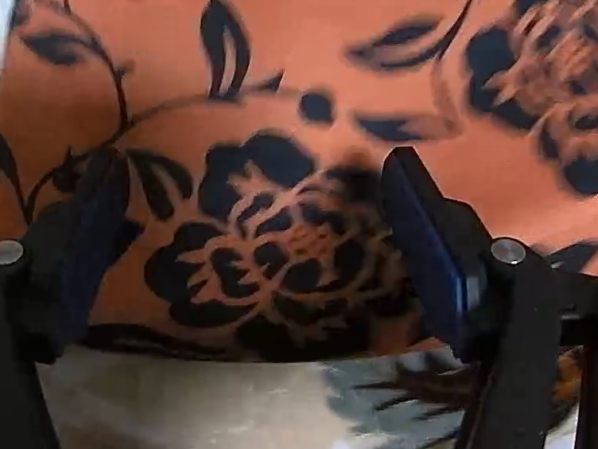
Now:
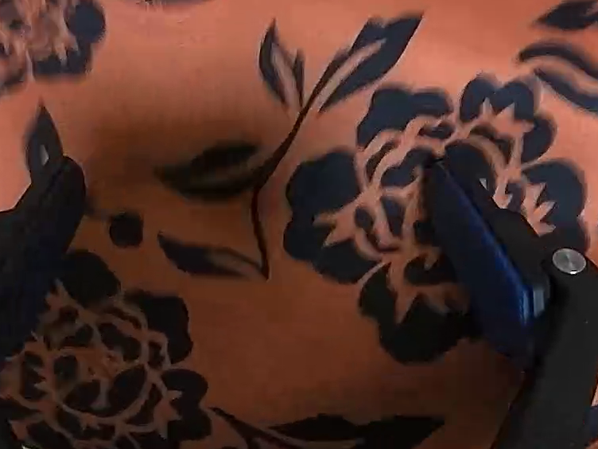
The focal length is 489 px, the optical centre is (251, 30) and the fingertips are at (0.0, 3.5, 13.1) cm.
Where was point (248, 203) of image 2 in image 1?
[432, 72]
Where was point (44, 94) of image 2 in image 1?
out of view
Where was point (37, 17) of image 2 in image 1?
out of view
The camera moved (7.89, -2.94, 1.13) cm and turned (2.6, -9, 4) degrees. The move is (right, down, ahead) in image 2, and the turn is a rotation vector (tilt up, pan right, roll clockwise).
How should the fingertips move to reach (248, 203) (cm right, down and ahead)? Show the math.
In image 1: (432, 72)
Lens distortion: small
Without the rotation = (432, 72) rotated by (-2.6, 9, -4) degrees = (530, 82)
Parallax in x = 530 - 248 = 282 px
Pixels from centre = 530 - 251 = 279 px
Depth = (focal length * move right - pixels from centre * move ahead) / parallax = (489 * 7.89 - 279 * 1.13) / 282 = (3858.21 - 315.27) / 282 = 3542.94 / 282 = 12.6 cm
Right of the camera ~ -0.1 cm
Down from the camera ~ 4.7 cm
Offset = (right, down, depth) - fingertips = (-0.1, 4.7, 12.6) - (0.0, 3.5, 13.1) = (-0.1, 1.2, -0.5) cm
Would the fingertips close on that exact spot? maybe
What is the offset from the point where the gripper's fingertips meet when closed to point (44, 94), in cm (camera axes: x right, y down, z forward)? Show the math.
In image 1: out of view, so can't triangulate
Depth ~ 14.7 cm
Right of the camera ~ -6.7 cm
Down from the camera ~ 2.1 cm
Offset = (right, down, depth) - fingertips = (-6.7, 2.1, 14.7) - (0.0, 3.5, 13.1) = (-6.7, -1.4, 1.6) cm
Would the fingertips close on that exact spot? no
